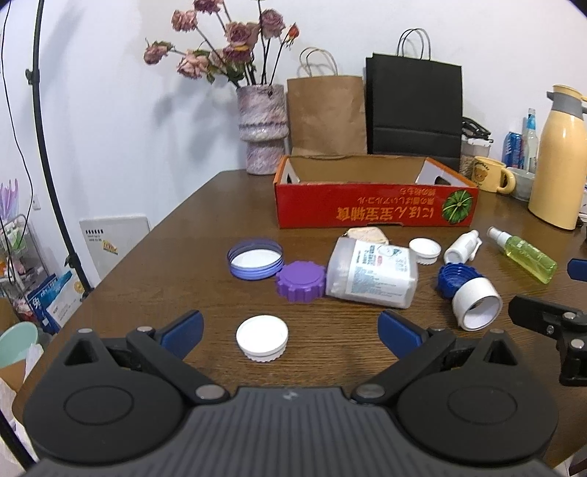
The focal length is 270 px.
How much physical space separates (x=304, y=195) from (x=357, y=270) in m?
0.174

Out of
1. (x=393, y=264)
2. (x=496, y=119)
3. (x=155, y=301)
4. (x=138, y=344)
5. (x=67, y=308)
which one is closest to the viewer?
(x=138, y=344)

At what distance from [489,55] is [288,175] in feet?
2.579

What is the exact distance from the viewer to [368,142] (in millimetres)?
676

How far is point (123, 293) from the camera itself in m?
0.284

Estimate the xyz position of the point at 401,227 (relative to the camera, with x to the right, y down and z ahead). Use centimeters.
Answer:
(16.9, -2.7, 39.8)

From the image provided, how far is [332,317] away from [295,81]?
0.647 meters

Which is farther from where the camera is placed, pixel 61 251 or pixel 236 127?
pixel 61 251

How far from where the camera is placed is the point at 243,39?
45.7cm

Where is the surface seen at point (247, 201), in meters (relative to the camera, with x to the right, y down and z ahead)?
(-0.086, -0.085, 0.528)

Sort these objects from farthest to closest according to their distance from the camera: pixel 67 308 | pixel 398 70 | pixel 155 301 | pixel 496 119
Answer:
pixel 67 308 → pixel 496 119 → pixel 398 70 → pixel 155 301

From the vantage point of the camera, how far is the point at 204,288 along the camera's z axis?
290 mm

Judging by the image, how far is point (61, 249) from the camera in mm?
1070

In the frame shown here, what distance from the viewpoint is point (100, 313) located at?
0.821ft

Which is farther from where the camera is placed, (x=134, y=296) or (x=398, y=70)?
(x=398, y=70)

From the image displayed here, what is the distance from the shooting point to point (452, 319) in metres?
0.223

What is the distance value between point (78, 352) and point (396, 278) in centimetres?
22.9

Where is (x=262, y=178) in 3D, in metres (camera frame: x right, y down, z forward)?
(-0.072, -0.169, 0.677)

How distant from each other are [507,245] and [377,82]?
0.489m

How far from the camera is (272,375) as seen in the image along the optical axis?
7.54 inches

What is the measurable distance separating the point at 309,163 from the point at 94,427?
588mm

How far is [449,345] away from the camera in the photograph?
8.0 centimetres

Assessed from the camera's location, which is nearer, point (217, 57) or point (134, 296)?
point (134, 296)
